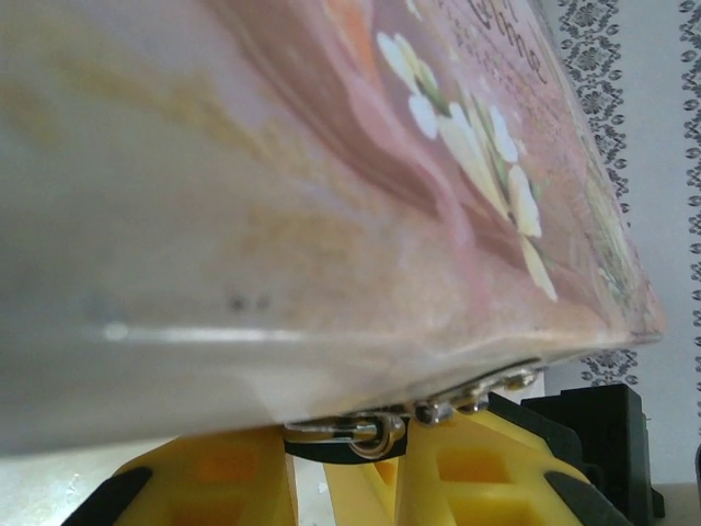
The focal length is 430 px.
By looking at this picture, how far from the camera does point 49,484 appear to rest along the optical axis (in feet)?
0.408

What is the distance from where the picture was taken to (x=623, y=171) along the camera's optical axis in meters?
0.577

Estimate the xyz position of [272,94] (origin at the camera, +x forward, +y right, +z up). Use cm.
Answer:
(4.3, -0.7, 1.7)

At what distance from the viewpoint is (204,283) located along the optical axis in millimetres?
36

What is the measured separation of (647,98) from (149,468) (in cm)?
69.7

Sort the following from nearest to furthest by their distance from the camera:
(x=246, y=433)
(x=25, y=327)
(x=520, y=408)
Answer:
(x=25, y=327) < (x=246, y=433) < (x=520, y=408)

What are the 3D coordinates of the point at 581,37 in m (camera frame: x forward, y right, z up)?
(0.593, 0.331, 0.319)

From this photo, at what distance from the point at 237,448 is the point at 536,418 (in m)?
0.091

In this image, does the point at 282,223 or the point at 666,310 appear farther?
the point at 666,310

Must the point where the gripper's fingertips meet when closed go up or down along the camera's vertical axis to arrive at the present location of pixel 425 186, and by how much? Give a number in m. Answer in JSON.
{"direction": "up", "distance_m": 0.045}

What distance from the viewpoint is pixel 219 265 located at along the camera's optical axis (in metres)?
0.037

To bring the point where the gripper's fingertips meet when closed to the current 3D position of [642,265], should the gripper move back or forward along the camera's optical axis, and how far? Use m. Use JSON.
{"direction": "forward", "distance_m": 0.478}

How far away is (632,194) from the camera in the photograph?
57.3cm

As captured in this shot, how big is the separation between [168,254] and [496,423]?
0.111 meters

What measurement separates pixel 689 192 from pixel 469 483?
64.6 centimetres

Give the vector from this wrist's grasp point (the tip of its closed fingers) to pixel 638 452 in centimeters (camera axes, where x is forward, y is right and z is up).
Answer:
(3.7, 9.0, -2.3)

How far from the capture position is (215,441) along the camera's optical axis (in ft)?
0.238

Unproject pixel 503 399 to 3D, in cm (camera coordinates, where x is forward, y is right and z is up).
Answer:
(12.4, 4.6, -3.8)

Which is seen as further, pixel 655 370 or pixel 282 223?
pixel 655 370

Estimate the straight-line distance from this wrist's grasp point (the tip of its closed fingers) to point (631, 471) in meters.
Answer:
0.093

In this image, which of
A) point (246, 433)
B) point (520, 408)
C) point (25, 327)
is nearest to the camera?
point (25, 327)

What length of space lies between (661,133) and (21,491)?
700 mm

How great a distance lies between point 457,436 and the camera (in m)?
0.075

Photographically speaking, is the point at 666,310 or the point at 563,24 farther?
the point at 563,24

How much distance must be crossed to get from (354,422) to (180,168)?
0.055m

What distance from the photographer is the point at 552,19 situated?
0.611 metres

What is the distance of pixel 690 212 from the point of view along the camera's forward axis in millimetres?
538
